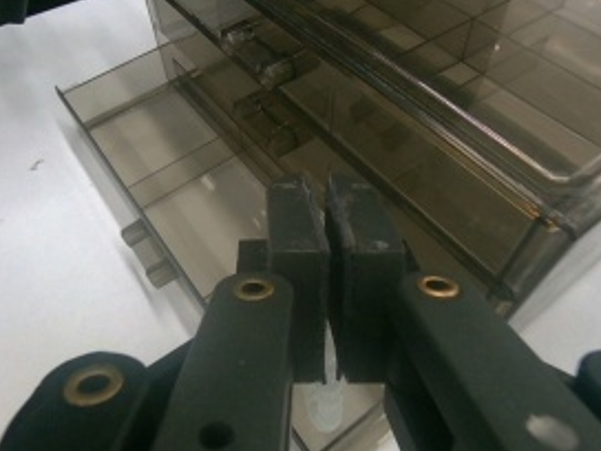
Quick one: the spot at pixel x=416, y=441 or the spot at pixel x=524, y=237, which is farther out from the camera? Use a full sentence. Comparing how far the spot at pixel x=524, y=237 and the spot at pixel x=416, y=441 are from the camera, the farther is the spot at pixel x=524, y=237.
Which is further off, the spot at pixel x=336, y=25 or the spot at pixel x=345, y=248? Use a full sentence. Of the spot at pixel x=336, y=25 and the spot at pixel x=345, y=248, the one farther from the camera is the spot at pixel x=336, y=25.
Tell me whether the spot at pixel x=237, y=124 is closer to the camera than the spot at pixel x=412, y=193. No
Please determine how far apart the spot at pixel x=336, y=25 and the spot at pixel x=597, y=425 are. Use a full sentence. The vector from the spot at pixel x=336, y=25 to the spot at pixel x=597, y=425 has a length of 5.1 inches.
Checking: how far is the spot at pixel x=597, y=425 from my camera right now? Use a full sentence. From where the picture was taken, the spot at pixel x=597, y=425 is about 2.0 inches away.
Distance of the spot at pixel x=237, y=124 relative to the spot at pixel x=412, y=193? Use a full sentence. distance from the spot at pixel x=412, y=193 to the spot at pixel x=237, y=124 is roughly 5.0 inches
